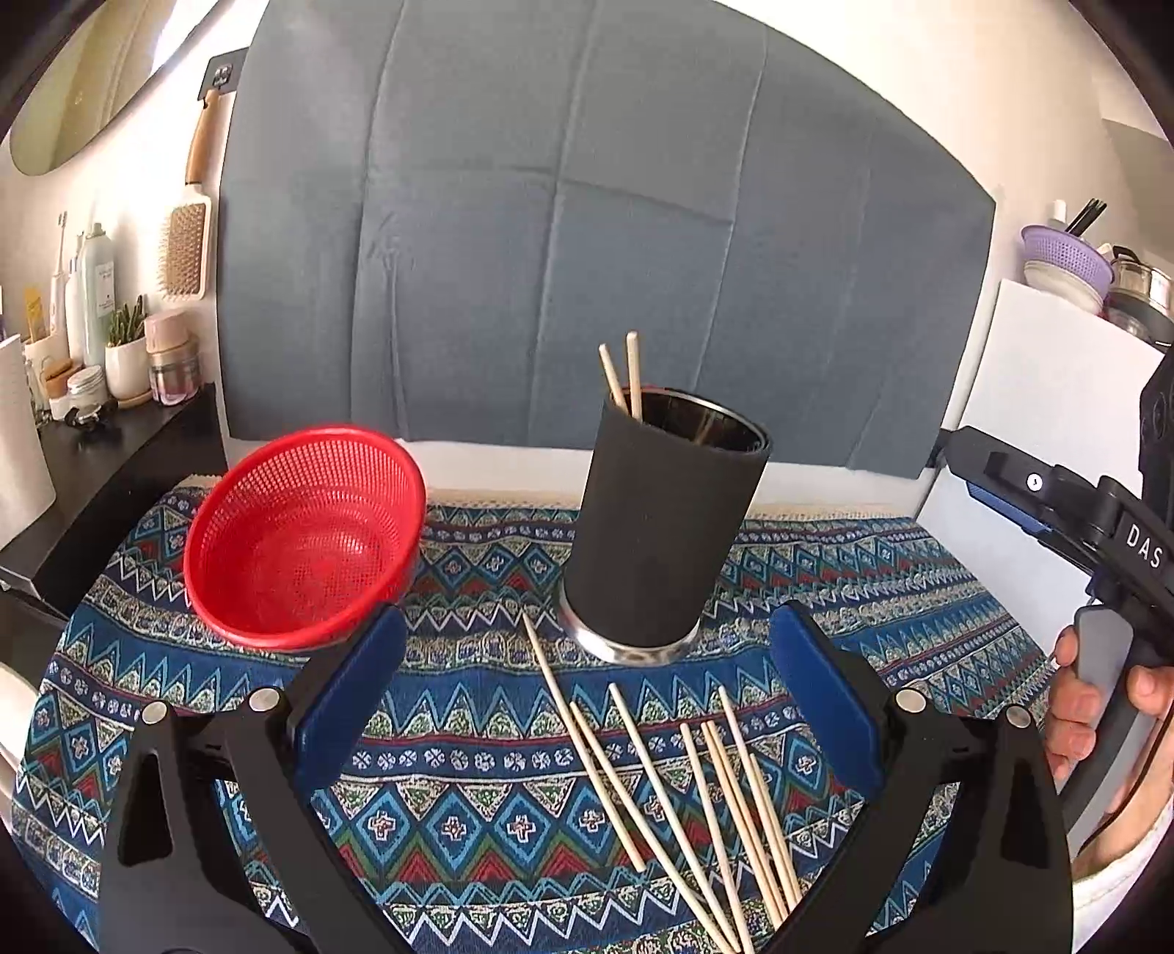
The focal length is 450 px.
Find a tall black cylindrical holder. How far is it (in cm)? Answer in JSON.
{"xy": [674, 478], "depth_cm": 23.5}
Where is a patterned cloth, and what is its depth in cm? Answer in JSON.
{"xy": [467, 813], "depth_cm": 18.2}
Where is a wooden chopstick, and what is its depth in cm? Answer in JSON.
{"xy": [564, 713], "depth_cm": 24.8}
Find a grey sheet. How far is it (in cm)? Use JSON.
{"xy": [499, 187], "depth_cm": 38.4}
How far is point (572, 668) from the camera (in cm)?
28.5
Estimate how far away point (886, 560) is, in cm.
47.2
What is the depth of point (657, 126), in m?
0.377
